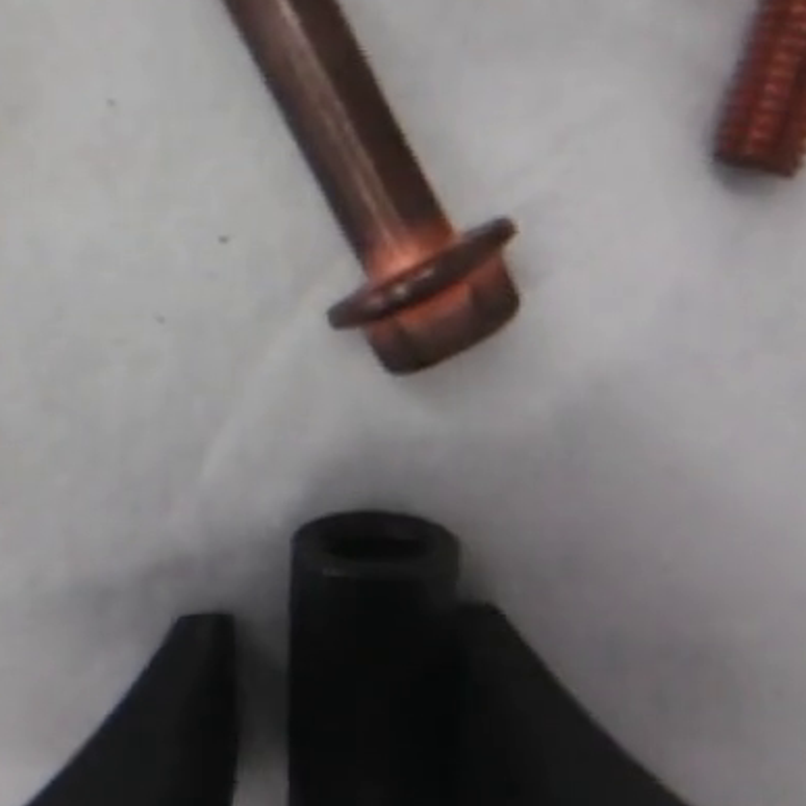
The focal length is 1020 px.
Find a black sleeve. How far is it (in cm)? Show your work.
Position in the image: (373, 715)
Endpoints: (287, 690), (456, 693)
Size in pixels = sqrt((456 - 287)**2 + (693 - 690)**2) = 169 px
Actual size ~ 1.7 cm
Depth = focal length * actual size / size in pixels = 1020 * 1.7 / 169 = 10.3 cm
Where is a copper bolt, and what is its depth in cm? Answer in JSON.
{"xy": [344, 113], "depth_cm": 9.4}
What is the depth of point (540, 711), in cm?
9.4
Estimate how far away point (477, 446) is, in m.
0.112
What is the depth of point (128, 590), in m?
0.114
